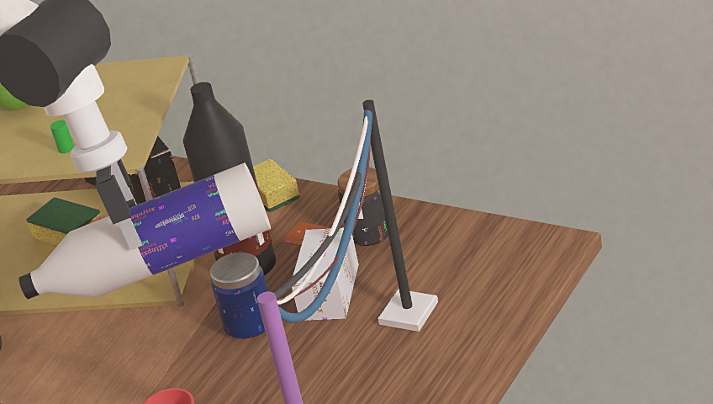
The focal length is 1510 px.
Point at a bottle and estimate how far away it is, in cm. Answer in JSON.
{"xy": [160, 233], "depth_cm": 183.0}
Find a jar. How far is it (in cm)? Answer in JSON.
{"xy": [239, 294], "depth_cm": 208.4}
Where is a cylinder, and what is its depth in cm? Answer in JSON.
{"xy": [61, 136], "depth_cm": 214.9}
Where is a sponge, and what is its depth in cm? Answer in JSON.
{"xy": [275, 185], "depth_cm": 238.2}
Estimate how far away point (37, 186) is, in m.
2.58
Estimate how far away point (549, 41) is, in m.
3.98
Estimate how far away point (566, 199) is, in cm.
337.8
